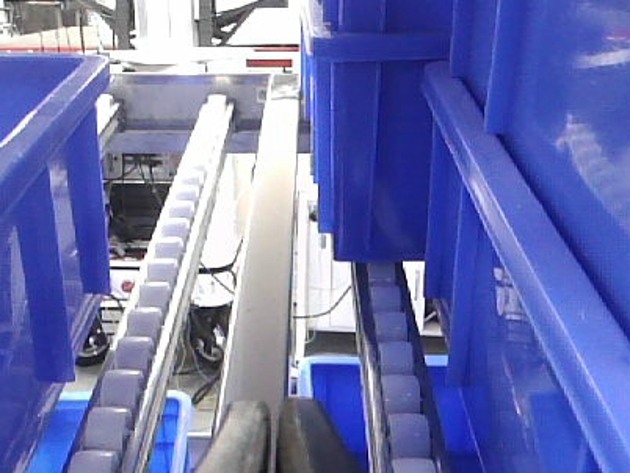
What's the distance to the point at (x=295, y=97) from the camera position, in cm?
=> 94.4 cm
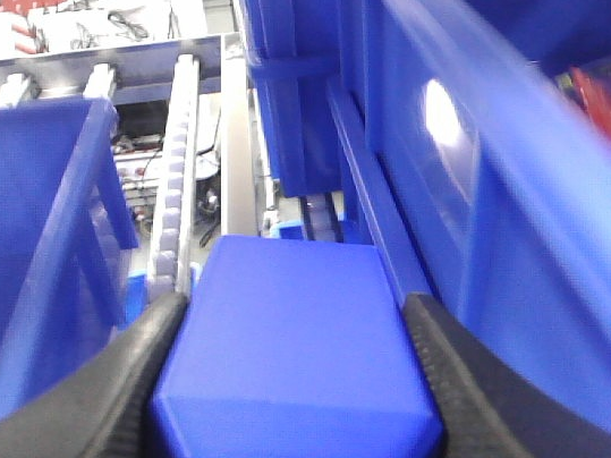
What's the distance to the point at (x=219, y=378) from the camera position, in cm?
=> 8.9 cm
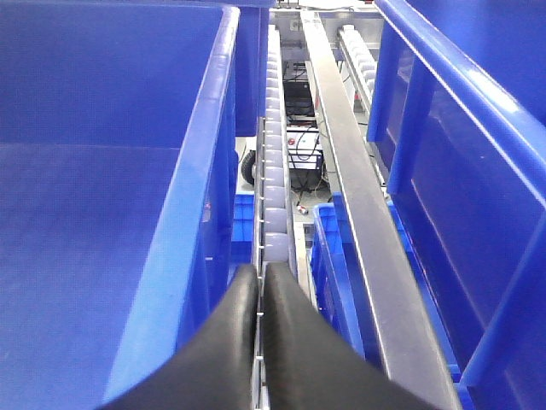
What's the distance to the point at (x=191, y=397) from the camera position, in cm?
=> 5.9 cm
